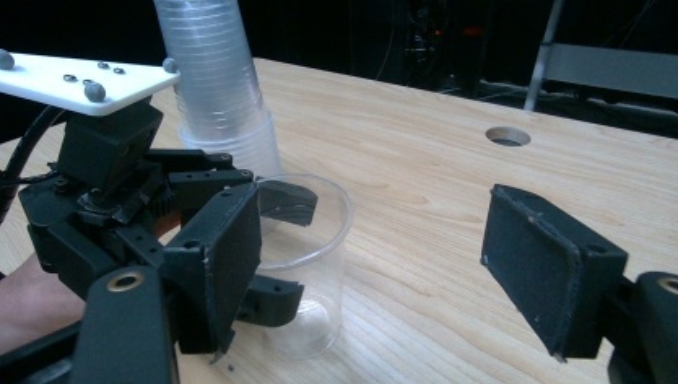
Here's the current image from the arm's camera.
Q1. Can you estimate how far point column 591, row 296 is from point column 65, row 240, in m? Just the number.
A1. 0.176

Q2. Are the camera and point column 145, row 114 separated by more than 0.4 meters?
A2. no

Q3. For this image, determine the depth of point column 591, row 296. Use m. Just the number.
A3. 0.067

